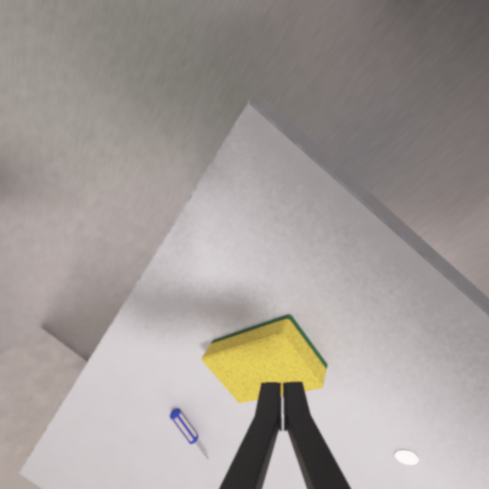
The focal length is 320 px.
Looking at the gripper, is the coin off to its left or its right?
From what I can see, right.
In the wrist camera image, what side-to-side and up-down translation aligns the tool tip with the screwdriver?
13cm left and 24cm down, roughly.
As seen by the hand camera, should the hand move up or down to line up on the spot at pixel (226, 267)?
Camera frame says up.
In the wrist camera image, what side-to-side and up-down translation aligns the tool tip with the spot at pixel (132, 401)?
22cm left and 23cm down, then it's aligned.
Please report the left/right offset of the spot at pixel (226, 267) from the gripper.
That's 5cm left.
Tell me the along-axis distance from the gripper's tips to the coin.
The coin is 13cm ahead.
